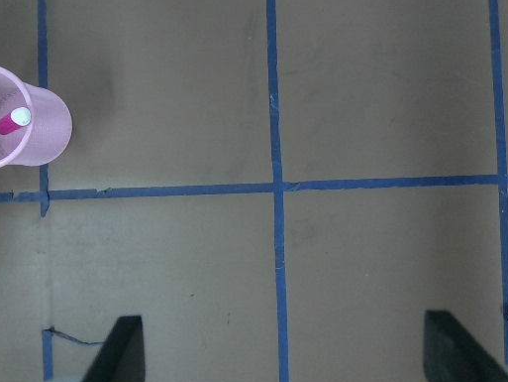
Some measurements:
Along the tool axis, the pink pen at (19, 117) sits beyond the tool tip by 9 inches.
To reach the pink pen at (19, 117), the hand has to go left.
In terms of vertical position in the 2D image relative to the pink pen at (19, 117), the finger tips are further down.
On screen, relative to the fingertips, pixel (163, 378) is lower.
